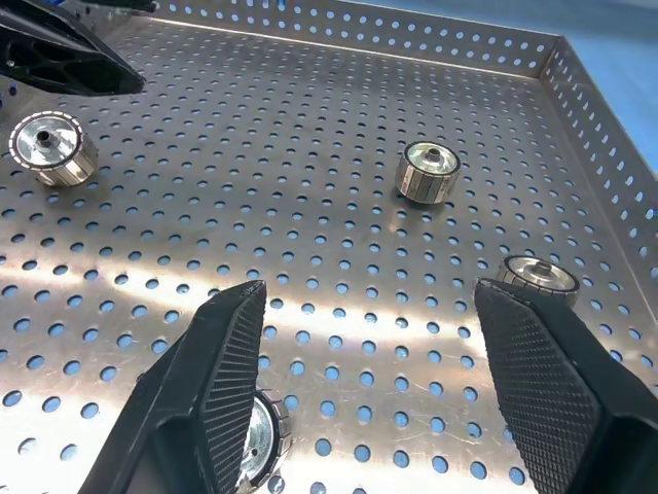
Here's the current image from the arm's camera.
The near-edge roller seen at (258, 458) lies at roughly 6 inches from the camera.
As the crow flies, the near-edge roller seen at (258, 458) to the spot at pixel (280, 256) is 4 inches.
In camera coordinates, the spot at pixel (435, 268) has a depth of 9 inches.
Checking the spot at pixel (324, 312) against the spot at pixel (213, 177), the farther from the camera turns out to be the spot at pixel (213, 177).
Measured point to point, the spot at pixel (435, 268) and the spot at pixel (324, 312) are 3 inches apart.
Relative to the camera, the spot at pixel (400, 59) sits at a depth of 16 inches.
